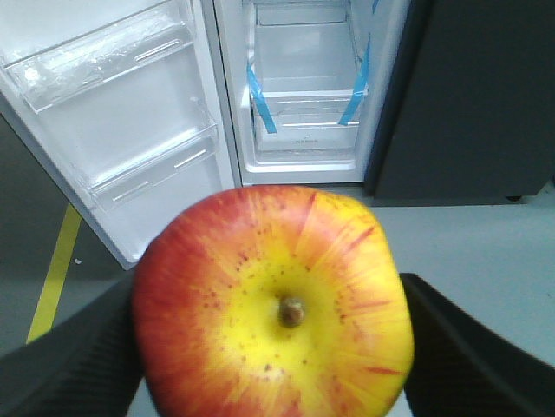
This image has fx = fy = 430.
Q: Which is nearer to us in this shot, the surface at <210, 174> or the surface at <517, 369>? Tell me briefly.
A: The surface at <517, 369> is closer to the camera.
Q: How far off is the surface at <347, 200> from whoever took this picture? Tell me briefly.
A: I'd say 11.2 centimeters.
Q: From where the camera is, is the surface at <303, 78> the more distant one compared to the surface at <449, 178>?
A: Yes.
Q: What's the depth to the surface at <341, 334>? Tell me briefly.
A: 9.5 centimeters or so.
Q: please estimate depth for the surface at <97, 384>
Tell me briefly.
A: It's 8.3 centimeters away.
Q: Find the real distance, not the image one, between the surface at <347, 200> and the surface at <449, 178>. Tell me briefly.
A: It comes to 114.2 centimeters.
